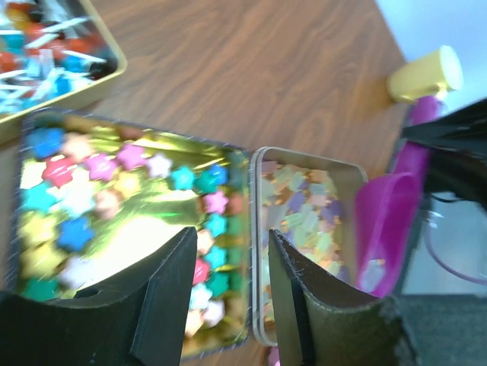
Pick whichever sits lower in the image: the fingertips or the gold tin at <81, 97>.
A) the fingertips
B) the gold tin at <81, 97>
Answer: A) the fingertips
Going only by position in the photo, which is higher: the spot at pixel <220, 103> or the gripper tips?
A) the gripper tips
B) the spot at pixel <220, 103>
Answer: B) the spot at pixel <220, 103>
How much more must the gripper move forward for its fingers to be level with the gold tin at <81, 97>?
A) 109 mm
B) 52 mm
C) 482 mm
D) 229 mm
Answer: A) 109 mm
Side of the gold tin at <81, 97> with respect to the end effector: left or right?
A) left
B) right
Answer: A) left
